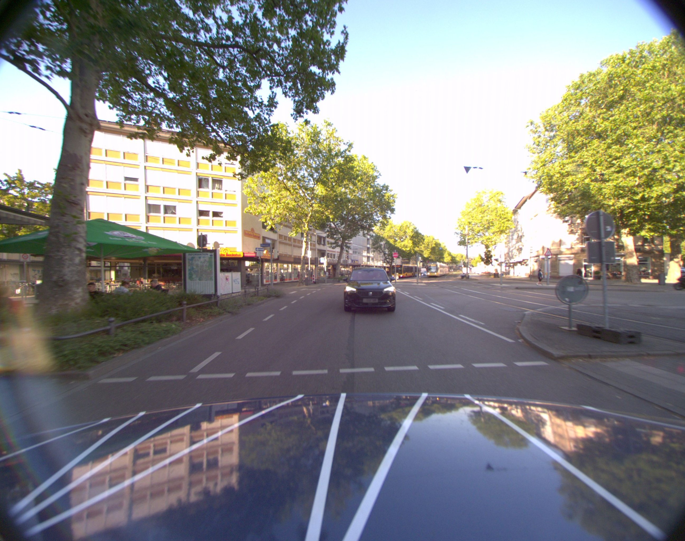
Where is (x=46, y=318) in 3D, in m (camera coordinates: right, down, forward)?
(-6.18, 0.94, 5.00)

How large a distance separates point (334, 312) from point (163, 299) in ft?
18.7

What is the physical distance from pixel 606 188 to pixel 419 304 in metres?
23.8

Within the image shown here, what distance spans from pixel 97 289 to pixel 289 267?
98.0 ft

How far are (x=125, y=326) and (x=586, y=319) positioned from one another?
1295 centimetres

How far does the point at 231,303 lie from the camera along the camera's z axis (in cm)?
861

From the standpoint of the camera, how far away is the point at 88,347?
13.6 feet

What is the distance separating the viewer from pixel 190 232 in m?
23.7

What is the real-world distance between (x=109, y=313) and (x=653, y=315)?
53.4 ft

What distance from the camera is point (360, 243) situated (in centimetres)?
6887

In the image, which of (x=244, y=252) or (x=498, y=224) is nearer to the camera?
(x=244, y=252)

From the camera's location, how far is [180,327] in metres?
6.36

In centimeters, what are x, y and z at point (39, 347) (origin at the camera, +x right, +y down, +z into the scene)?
(-485, 119, 383)

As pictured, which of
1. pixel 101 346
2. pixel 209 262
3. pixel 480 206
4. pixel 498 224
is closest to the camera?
pixel 101 346

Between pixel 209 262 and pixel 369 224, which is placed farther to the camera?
pixel 369 224

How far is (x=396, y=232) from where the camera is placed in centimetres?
6807

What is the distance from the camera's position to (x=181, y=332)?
20.2 feet

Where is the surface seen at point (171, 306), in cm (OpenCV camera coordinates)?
(-521, 100, 726)

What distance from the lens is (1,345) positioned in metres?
3.76

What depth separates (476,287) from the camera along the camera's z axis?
21662 millimetres

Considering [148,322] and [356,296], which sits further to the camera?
[356,296]

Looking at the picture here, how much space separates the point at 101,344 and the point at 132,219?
24.1m

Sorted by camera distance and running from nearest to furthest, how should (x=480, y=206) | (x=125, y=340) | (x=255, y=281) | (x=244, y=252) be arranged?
(x=125, y=340), (x=244, y=252), (x=255, y=281), (x=480, y=206)
